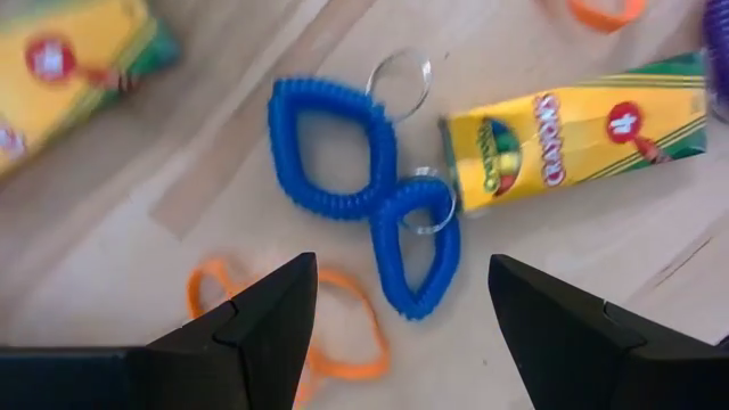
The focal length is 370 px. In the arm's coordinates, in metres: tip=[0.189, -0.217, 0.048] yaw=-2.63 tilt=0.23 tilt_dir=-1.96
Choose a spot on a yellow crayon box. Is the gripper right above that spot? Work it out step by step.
Yellow crayon box: pixel (567, 136)
Spot straight below the gripper: (376, 239)
Offset right in the image ~ 0.074 m
Offset up in the image ~ 0.039 m
Image right, in the arm's axes = (cos(yaw), sin(yaw)) = (cos(-2.63), sin(-2.63)) = (-0.872, -0.490)
Image up, in the arm's axes = (-sin(yaw), cos(yaw)) = (0.490, -0.872)
Move = offset right * image right + offset up * image up = 0.074 * (-0.872, -0.490) + 0.039 * (0.490, -0.872) = (-0.045, -0.070) m
Goal = tip + move = (0.189, -0.217) + (-0.045, -0.070) = (0.144, -0.287) m
Length of the move = sqrt((-0.045)**2 + (-0.070)**2) = 0.083 m
Lined up (within 0.02 m)? 0.083 >= 0.02, so no
